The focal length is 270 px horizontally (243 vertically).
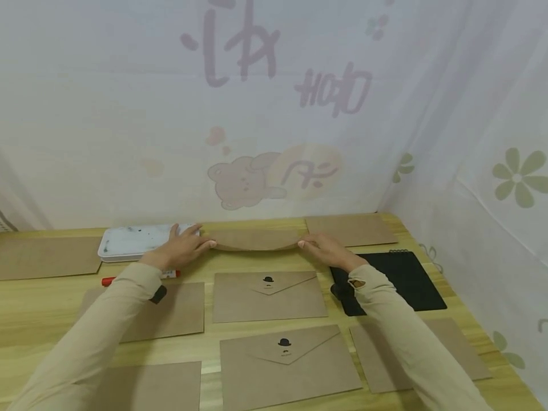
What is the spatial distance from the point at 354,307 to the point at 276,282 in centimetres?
16.2

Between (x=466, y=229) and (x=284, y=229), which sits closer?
(x=466, y=229)

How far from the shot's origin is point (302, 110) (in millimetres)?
504

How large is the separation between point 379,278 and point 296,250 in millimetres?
207

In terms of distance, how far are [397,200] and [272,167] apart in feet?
1.195

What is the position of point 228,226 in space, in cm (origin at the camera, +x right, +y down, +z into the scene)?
(-11.6, 5.9, 67.0)

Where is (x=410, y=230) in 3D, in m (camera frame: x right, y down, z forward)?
(0.360, 0.073, 0.718)

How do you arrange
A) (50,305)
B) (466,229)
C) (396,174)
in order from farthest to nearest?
(396,174)
(466,229)
(50,305)

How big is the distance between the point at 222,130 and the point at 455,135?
1.477 feet

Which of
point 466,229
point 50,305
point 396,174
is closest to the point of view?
point 50,305

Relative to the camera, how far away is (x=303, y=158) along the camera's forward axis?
1.922 feet

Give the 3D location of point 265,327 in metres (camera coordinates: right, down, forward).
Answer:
(-0.016, 0.247, 0.487)

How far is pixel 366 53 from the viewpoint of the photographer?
446 mm

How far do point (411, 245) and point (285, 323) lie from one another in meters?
0.395

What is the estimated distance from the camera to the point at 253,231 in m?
0.655

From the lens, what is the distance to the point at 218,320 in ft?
1.598

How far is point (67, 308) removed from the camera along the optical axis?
1.475ft

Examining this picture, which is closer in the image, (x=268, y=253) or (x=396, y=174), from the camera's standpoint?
(x=268, y=253)

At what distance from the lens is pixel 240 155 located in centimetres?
53.8

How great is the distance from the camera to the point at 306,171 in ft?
2.014

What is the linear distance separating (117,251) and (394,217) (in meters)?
0.697

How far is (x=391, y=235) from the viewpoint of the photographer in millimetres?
709
